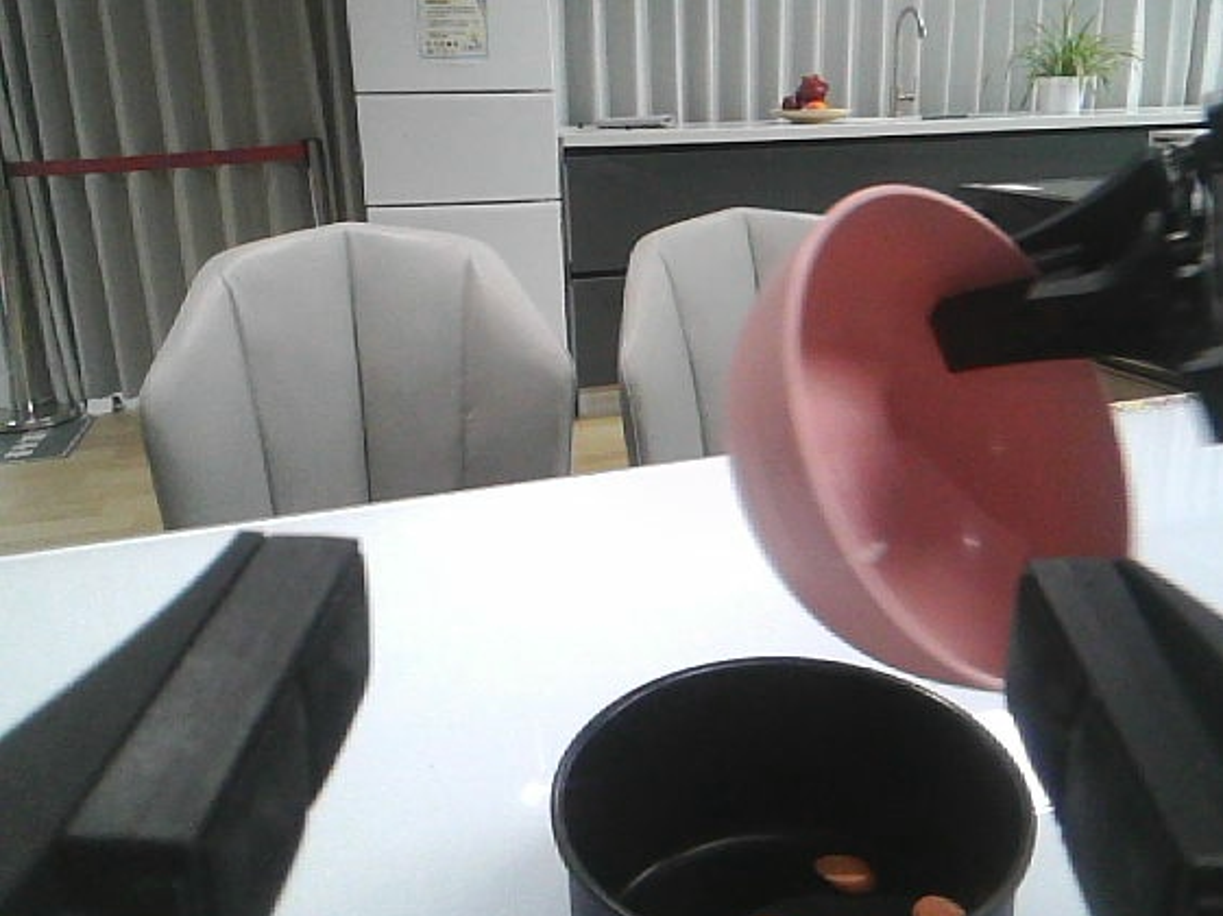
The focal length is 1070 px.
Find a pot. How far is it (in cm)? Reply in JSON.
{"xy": [707, 788], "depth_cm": 46.1}
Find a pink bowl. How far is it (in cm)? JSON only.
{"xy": [905, 483], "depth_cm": 31.8}
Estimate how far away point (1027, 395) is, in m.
0.313
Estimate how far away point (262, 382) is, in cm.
125.5
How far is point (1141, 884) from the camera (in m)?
0.080
